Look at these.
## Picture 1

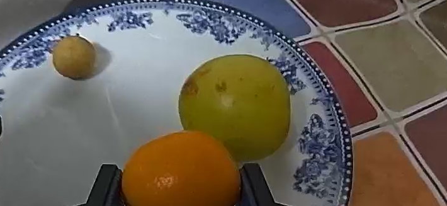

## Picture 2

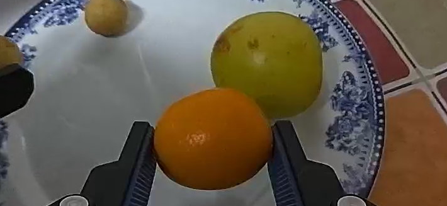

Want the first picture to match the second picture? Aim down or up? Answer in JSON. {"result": "down"}
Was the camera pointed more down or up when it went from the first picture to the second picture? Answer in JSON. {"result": "down"}
